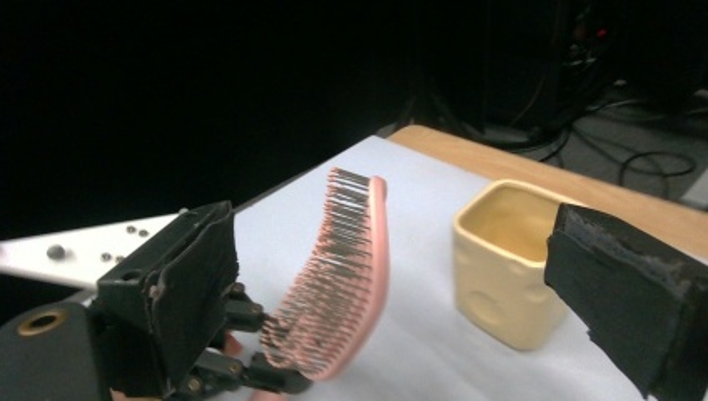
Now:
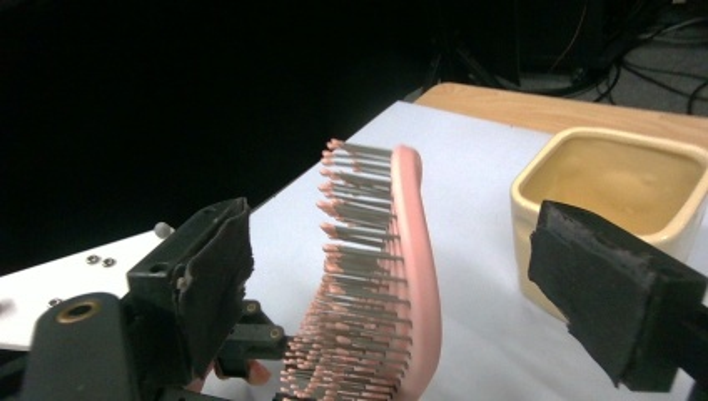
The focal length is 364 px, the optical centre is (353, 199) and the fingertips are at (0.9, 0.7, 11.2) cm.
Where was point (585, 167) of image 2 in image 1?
[511, 211]
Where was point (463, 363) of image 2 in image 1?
[401, 357]
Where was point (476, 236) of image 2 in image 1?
[425, 257]
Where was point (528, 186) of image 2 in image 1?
[467, 219]
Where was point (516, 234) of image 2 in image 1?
[456, 257]
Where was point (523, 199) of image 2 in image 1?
[462, 229]
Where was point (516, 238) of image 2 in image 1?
[455, 260]
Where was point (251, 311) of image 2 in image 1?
[236, 291]
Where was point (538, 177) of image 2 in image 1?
[475, 214]
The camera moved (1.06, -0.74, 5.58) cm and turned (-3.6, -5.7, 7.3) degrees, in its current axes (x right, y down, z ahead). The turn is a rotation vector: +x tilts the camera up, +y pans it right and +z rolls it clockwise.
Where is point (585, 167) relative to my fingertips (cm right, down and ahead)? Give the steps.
In image 1: (511, 211)
Lens distortion: small
With the camera's turn undone = (511, 211) rotated by (3.6, 5.7, -7.3) degrees = (555, 165)
Disparity in x = 555 - 585 = -30 px
Pixels from centre = 555 - 353 = 202 px
Depth = (focal length × move right - pixels from centre × move ahead) / disparity = (364 × 1.06 - 202 × 5.58) / (-30) = (385.84 - 1127.16) / (-30) = -741.32 / (-30) = 24.7 cm
Right of the camera = (x - centre x) × depth / focal length = (585 - 353) × 24.7 / 364 = 15.7 cm
Down from the camera = (y - centre y) × depth / focal length = (167 - 199) × 24.7 / 364 = -2.2 cm
From the fingertips = (right, down, depth) - fingertips = (15.7, -2.2, 24.7) - (0.9, 0.7, 11.2) = (14.8, -2.9, 13.5) cm
Would closing now pinch that exact spot? no
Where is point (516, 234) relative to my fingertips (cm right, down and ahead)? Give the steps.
In image 1: (456, 257)
Lens distortion: small, but the point shifts too little to triangulate reliably
Depth ≈ 22.8 cm
Right of the camera = (x - centre x) × depth / focal length = (516 - 353) × 22.8 / 364 = 10.2 cm
Down from the camera = (y - centre y) × depth / focal length = (234 - 199) × 22.8 / 364 = 2.2 cm
From the fingertips = (right, down, depth) - fingertips = (10.2, 2.2, 22.8) - (0.9, 0.7, 11.2) = (9.3, 1.5, 11.6) cm
Would closing now pinch that exact spot? no
